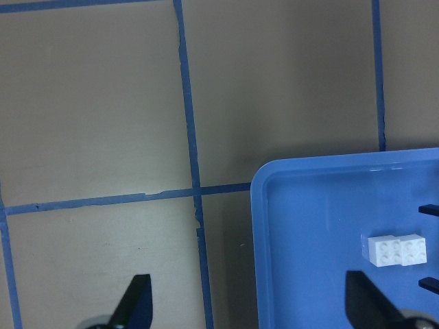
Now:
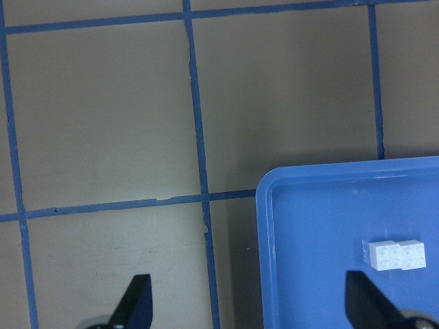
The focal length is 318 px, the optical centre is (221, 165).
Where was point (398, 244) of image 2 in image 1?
[398, 239]
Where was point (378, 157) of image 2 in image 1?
[380, 148]
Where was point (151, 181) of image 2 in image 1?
[139, 175]
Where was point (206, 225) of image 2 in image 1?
[198, 220]
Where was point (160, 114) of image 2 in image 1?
[147, 102]
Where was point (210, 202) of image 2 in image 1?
[203, 196]
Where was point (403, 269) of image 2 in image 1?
[403, 264]
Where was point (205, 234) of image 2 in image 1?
[197, 229]
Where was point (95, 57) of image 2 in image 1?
[76, 41]
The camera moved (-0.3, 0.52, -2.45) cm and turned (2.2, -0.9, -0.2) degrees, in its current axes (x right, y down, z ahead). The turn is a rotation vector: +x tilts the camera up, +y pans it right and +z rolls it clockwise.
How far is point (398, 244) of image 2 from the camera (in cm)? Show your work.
In image 1: (398, 239)
Lens distortion: small
Without the rotation = (398, 239) rotated by (-2.2, 0.9, 0.2) degrees = (406, 253)
Parallax in y = 253 - 244 = 9 px, too small to triangulate
Depth by eye: about 41.0 cm
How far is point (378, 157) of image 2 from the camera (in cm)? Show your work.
In image 1: (380, 148)
Lens distortion: small
Without the rotation = (380, 148) rotated by (-2.2, 0.9, 0.2) degrees = (386, 161)
Parallax in x = 386 - 378 = 8 px, too small to triangulate
Depth by eye: about 42.7 cm
